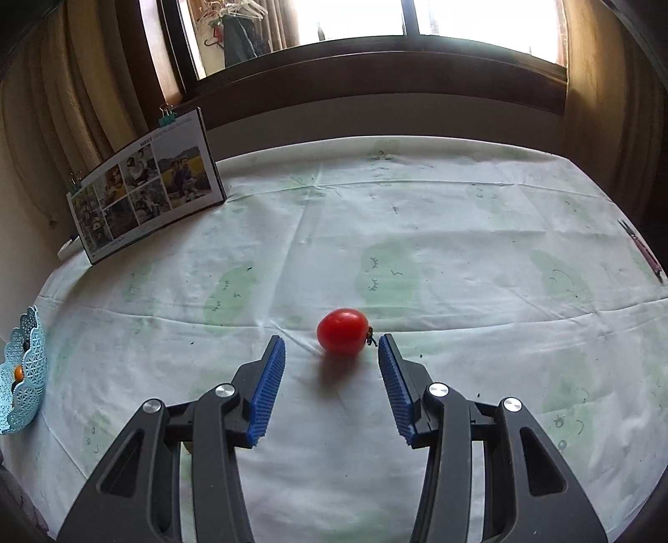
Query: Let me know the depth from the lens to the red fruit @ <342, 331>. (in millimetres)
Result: 133 mm
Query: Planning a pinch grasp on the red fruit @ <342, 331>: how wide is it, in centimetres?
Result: 2.9 cm
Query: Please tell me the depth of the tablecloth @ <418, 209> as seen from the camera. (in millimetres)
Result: 233 mm
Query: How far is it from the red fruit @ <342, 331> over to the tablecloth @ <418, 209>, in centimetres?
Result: 15.6 cm
